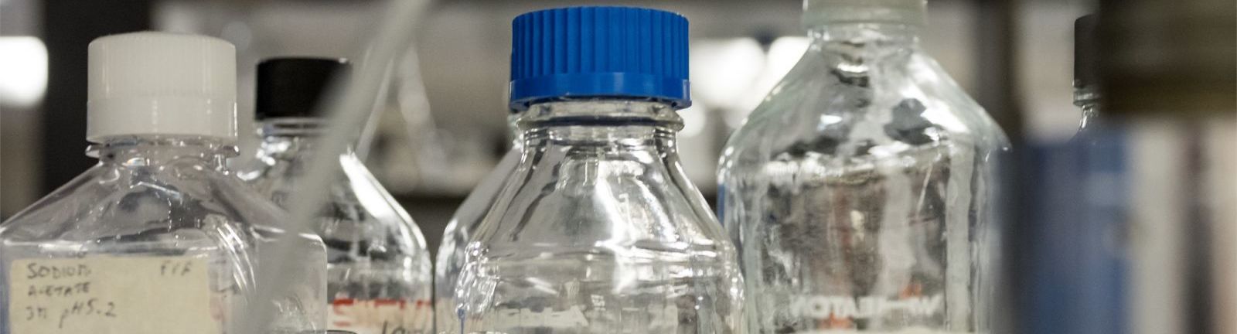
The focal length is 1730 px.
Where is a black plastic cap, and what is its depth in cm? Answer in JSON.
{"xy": [294, 86], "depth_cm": 64.0}
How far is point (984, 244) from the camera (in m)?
0.60
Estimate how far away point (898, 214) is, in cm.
59.8
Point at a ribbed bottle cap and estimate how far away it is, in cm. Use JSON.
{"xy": [161, 86], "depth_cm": 54.9}
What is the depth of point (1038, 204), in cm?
52.5
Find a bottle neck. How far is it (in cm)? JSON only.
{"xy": [600, 124], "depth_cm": 56.7}
